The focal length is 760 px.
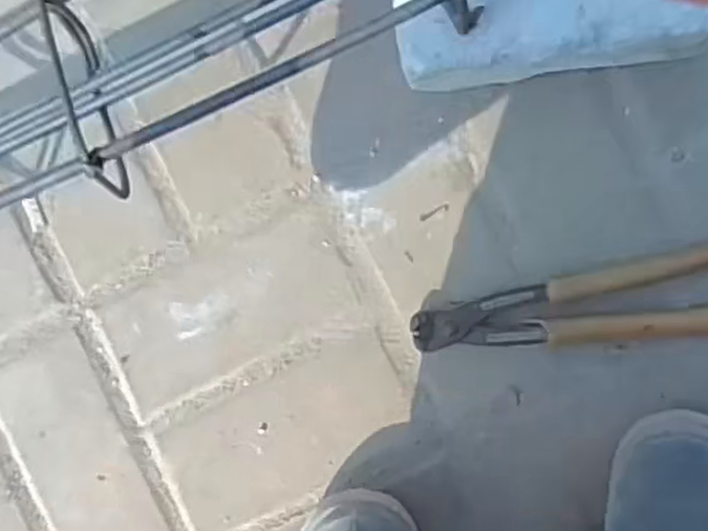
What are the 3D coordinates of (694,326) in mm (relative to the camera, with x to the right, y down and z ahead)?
(228, 41, 498)

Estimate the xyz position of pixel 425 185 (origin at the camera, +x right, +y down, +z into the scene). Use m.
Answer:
(0.051, -0.058, 0.544)

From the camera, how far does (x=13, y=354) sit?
1.985 ft

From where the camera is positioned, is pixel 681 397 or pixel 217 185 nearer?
pixel 681 397

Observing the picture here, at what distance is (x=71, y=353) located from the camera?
59.6 centimetres

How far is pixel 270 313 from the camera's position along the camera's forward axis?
0.567 m

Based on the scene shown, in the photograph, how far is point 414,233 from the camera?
0.544 m

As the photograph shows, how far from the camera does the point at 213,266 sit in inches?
22.62

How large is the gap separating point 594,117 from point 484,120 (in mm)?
76

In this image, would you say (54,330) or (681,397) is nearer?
(681,397)

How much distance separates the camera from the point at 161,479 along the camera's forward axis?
587mm

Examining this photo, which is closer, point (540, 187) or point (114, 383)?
point (540, 187)

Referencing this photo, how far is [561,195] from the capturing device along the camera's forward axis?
53.0 centimetres

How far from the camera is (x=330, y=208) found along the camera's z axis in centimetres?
55.7

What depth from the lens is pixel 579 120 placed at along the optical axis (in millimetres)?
524

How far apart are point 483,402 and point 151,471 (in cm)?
26.0

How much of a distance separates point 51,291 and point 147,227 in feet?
0.304

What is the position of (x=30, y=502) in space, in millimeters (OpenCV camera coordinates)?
(-255, 187, 606)

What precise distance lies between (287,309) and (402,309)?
0.280ft

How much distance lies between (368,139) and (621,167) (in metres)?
0.180

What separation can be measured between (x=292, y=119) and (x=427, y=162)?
10.5 centimetres
